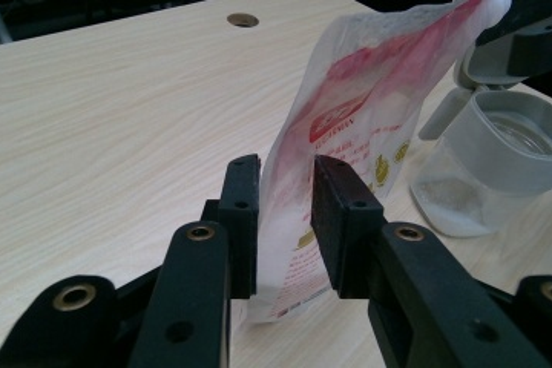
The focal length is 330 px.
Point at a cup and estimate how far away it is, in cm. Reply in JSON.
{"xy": [512, 146], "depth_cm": 21.9}
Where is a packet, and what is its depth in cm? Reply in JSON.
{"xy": [384, 57], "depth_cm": 10.0}
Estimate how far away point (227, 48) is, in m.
0.448
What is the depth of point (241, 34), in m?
0.478
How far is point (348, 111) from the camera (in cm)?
10.7
